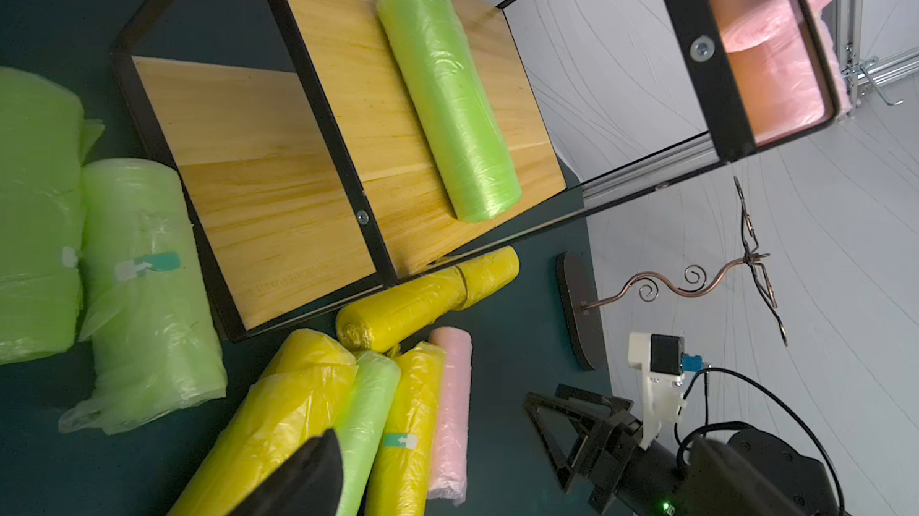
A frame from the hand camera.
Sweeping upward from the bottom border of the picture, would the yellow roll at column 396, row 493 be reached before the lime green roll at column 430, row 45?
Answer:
yes
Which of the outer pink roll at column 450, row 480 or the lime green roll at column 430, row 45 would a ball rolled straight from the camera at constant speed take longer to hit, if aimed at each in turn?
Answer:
the outer pink roll
